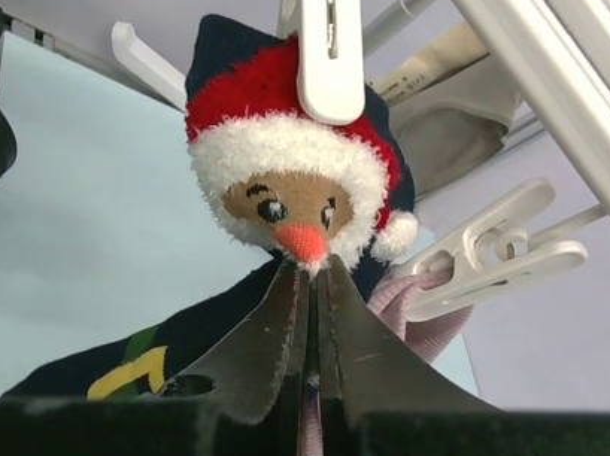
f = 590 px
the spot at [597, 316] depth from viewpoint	30.9 inches
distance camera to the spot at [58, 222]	19.8 inches
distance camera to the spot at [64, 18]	24.9 inches
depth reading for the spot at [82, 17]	25.0 inches
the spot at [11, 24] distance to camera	23.5 inches
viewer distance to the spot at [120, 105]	24.7 inches
